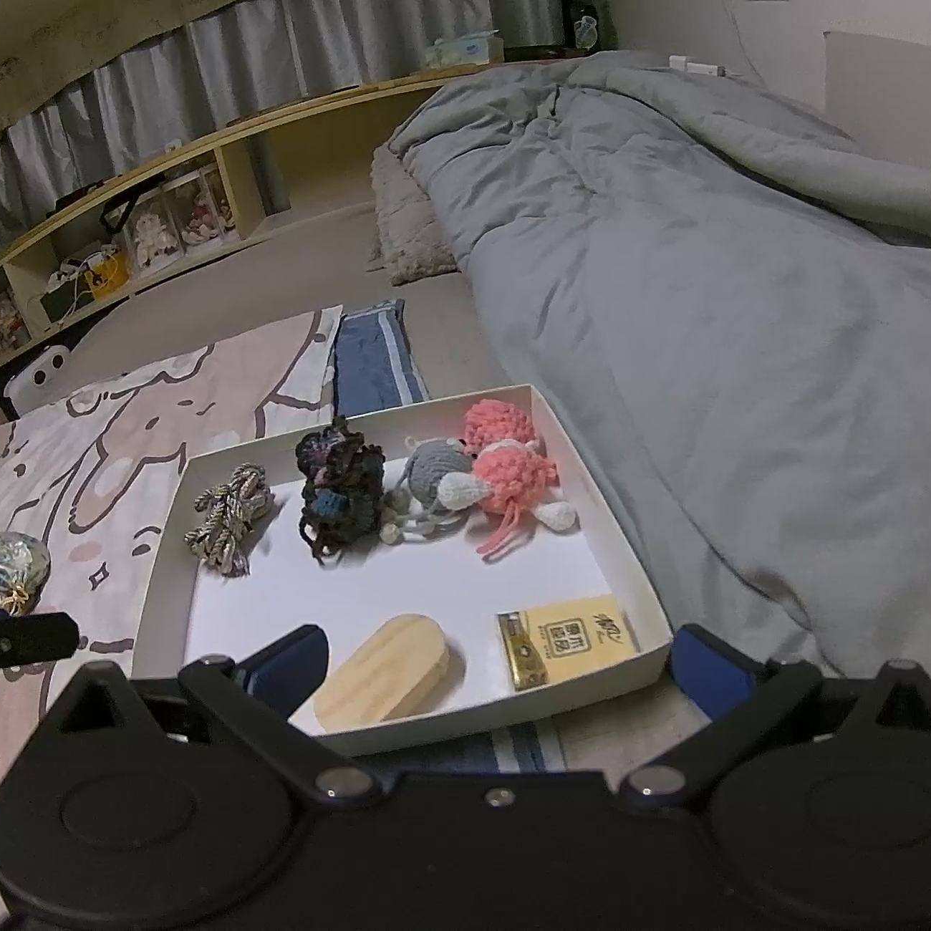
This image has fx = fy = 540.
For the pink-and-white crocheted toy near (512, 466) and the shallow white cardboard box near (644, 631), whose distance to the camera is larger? pink-and-white crocheted toy
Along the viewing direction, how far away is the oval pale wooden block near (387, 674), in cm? 28.3
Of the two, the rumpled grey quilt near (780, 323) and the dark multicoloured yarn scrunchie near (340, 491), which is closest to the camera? rumpled grey quilt
